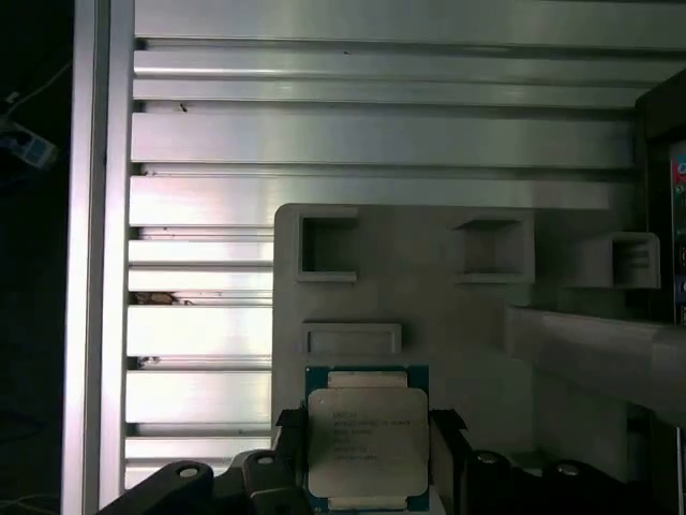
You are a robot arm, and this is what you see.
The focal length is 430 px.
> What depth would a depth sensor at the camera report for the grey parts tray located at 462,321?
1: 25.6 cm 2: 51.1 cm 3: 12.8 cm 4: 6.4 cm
1: 25.6 cm
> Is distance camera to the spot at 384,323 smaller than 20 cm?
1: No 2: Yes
1: No
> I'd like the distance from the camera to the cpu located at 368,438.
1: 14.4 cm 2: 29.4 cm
1: 14.4 cm
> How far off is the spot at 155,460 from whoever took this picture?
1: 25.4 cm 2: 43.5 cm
1: 25.4 cm
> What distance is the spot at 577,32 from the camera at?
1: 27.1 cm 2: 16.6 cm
1: 27.1 cm
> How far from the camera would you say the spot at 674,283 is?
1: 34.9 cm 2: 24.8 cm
2: 24.8 cm
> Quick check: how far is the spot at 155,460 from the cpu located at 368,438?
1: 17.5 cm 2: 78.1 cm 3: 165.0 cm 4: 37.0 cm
1: 17.5 cm
